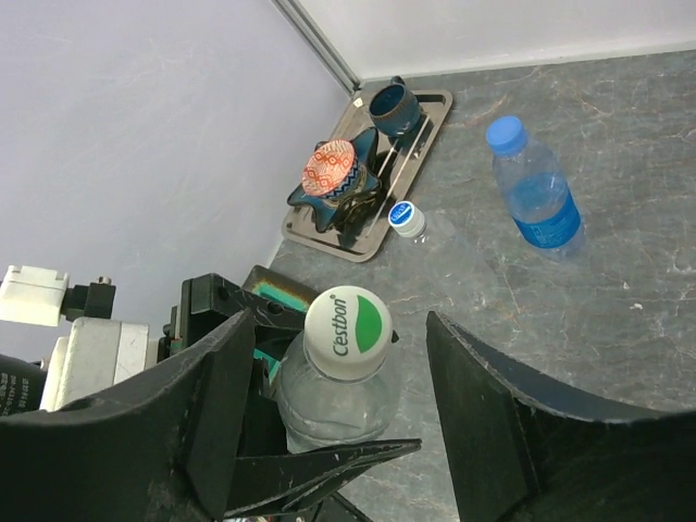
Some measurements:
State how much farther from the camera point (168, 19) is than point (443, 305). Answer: around 9.6cm
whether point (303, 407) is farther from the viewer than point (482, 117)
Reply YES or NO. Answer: NO
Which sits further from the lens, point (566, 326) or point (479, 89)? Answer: point (479, 89)
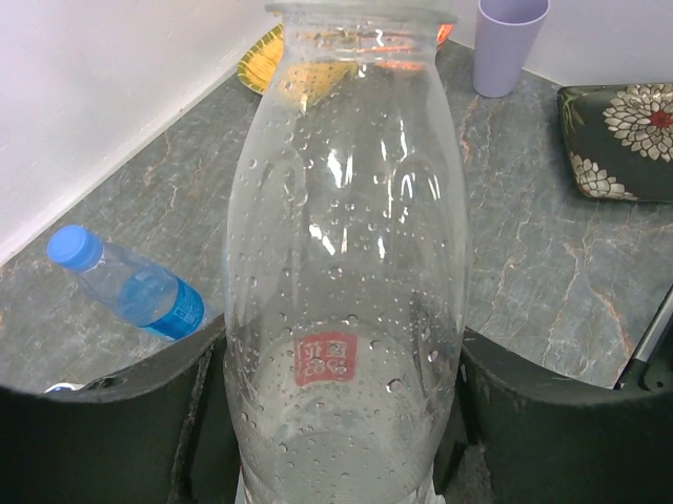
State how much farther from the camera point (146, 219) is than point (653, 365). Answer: around 16.6cm
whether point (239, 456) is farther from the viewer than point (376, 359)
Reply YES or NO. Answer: YES
